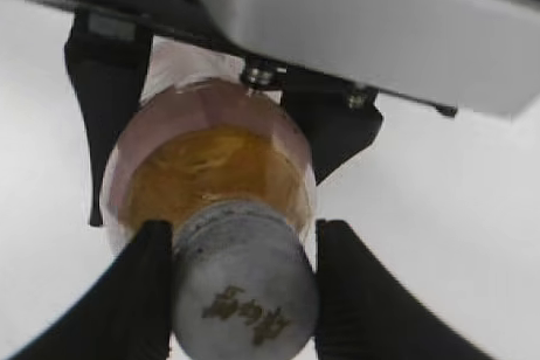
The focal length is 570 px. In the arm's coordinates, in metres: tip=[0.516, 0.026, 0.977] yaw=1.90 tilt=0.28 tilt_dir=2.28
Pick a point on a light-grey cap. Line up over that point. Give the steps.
Light-grey cap: at (243, 303)
Going straight down, the gripper lands at: (246, 266)
Error right in the picture ≈ -0.005 m
Error up in the picture ≈ 0.002 m
Picture right, in the arm's axes = (cos(yaw), sin(yaw)) = (cos(1.90), sin(1.90)) = (-0.323, 0.946)
Picture up, in the arm's axes = (-sin(yaw), cos(yaw)) = (-0.946, -0.323)
Move = error right × picture right + error up × picture up = -0.005 × (-0.323, 0.946) + 0.002 × (-0.946, -0.323) = (0.000, -0.005) m
Goal = tip + move = (0.516, 0.026) + (0.000, -0.005) = (0.516, 0.021) m
Length of the move = √(0.000² + (-0.005)²) = 0.005 m
Lined up before moving (within 0.02 m)? 0.005 < 0.02, so yes
